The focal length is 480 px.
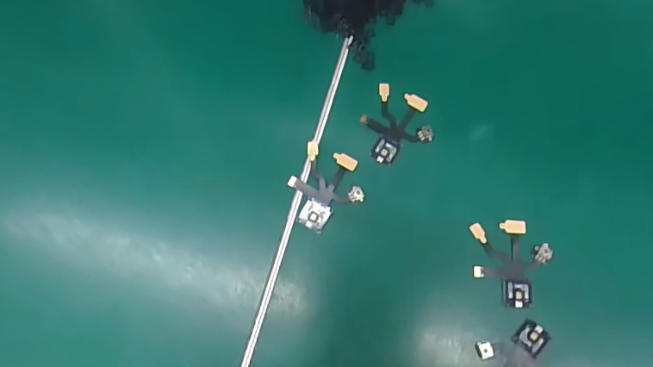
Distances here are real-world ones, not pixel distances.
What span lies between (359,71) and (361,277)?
9.4cm

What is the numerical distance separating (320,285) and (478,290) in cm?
6.4

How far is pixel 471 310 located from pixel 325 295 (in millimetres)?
59

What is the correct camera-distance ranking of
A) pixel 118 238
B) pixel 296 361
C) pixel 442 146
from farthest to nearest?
pixel 118 238 → pixel 442 146 → pixel 296 361

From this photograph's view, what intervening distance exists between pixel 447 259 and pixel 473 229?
0.017 m

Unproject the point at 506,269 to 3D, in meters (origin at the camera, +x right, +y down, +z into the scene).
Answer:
(0.074, 0.035, 0.197)

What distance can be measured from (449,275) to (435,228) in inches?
0.79

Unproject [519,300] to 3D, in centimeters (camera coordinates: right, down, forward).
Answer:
(7.8, 4.7, 19.4)

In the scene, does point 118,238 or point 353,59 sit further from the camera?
point 118,238

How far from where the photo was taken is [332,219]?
0.668ft

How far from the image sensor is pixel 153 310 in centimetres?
61.0

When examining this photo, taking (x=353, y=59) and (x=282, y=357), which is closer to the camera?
(x=282, y=357)

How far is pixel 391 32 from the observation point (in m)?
0.229

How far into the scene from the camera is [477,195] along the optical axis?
0.676 ft

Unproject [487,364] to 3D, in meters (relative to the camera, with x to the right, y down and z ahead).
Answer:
(0.063, 0.071, 0.187)

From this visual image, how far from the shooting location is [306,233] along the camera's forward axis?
20.2 centimetres

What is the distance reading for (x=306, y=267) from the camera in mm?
199

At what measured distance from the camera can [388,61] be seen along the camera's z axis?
22.5cm

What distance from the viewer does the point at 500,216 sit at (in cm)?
20.3

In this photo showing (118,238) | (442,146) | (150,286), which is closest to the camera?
(442,146)

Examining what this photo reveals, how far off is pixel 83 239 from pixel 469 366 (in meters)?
0.449

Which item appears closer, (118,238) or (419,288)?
(419,288)

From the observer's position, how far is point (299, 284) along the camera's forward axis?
19.8 centimetres
